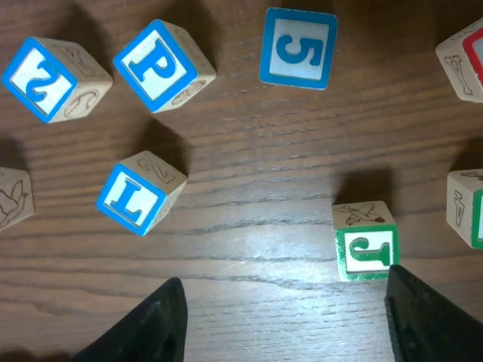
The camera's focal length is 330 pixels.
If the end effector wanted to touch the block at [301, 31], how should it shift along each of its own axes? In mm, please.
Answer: Right: 10 millimetres, up: 71 millimetres, forward: 76 millimetres.
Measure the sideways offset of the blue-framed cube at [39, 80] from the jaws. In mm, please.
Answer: Left: 112 millimetres.
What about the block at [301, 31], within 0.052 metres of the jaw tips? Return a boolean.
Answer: False
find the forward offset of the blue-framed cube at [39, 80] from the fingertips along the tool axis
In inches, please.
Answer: 3.4 inches.
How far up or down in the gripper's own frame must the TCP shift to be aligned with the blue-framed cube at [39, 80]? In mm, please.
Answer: Up: 50 millimetres.
